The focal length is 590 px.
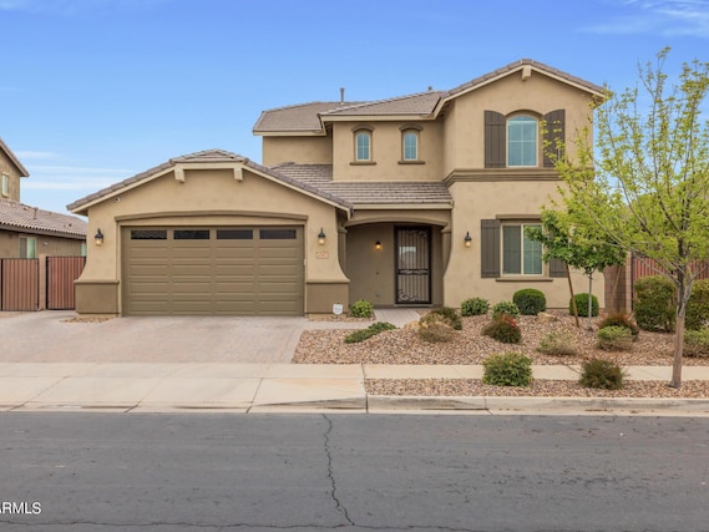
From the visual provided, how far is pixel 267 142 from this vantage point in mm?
23958

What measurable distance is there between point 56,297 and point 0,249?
624 cm

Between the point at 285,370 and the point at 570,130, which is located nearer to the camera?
the point at 285,370

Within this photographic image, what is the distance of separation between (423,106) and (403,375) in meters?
14.0

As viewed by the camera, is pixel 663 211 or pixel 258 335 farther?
pixel 258 335

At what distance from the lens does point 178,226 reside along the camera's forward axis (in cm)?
1778

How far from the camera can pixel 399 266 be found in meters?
20.8

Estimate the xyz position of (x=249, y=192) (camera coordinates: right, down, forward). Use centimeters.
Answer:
(-313, -220, 1768)

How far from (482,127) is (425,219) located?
11.2 ft

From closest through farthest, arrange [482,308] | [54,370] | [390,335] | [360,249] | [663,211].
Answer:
1. [663,211]
2. [54,370]
3. [390,335]
4. [482,308]
5. [360,249]

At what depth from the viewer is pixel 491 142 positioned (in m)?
18.8

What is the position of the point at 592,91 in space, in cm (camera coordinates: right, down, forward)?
(737, -540, 1834)

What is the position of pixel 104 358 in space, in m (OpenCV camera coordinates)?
(-4.98, 1.83, 11.73)

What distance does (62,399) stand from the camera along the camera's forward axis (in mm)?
8658

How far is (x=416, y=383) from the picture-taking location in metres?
9.50

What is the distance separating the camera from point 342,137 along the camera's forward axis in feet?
69.5

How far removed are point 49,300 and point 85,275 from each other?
3.87m

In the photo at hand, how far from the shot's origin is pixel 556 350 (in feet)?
39.2

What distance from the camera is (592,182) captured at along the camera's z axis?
10.1 meters

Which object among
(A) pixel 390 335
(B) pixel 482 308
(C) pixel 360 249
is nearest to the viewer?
(A) pixel 390 335

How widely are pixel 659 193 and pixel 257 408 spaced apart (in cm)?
669

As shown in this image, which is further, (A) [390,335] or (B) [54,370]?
(A) [390,335]

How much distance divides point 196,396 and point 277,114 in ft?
62.9
